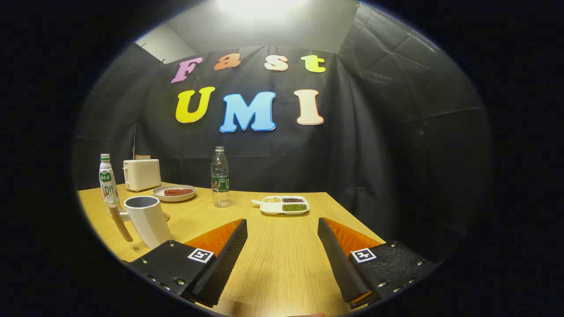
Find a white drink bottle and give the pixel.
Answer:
[105, 181]

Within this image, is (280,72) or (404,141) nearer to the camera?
(404,141)

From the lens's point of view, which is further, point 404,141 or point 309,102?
point 309,102

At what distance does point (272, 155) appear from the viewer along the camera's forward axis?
804 millimetres

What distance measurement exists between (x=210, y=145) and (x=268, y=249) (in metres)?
0.775

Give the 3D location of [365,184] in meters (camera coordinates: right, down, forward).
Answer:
(0.425, 0.126, 0.682)

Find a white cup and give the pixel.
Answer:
[148, 220]

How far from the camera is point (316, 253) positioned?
206 millimetres

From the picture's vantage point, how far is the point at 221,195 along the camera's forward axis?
44.9 cm

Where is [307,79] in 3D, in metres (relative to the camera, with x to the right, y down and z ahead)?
(0.149, -0.666, 0.830)

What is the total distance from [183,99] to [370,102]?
1276 mm

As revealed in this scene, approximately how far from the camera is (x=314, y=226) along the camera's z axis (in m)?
0.322

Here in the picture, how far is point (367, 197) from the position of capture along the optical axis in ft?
2.203

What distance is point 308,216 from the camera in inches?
14.99

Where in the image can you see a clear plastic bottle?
(220, 177)

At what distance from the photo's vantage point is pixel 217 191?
0.444m

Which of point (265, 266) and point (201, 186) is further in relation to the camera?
point (201, 186)

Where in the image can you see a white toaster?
(142, 174)

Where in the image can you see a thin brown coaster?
(166,216)

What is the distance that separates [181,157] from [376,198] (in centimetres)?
119.9

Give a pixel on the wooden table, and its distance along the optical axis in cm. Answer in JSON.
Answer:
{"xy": [282, 264], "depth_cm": 17.5}

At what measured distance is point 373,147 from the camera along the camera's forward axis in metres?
0.657

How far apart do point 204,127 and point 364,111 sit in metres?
0.973
